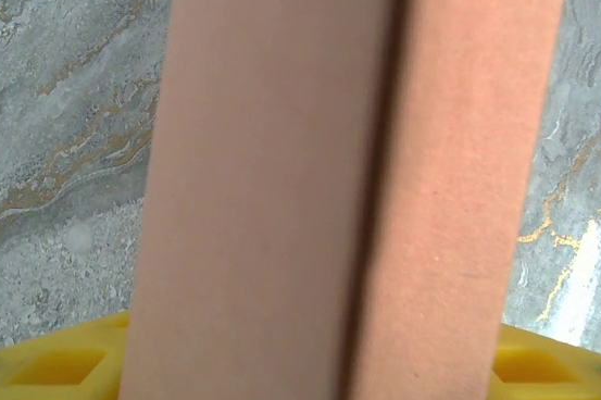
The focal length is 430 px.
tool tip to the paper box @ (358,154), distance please Close to 6.0 centimetres.
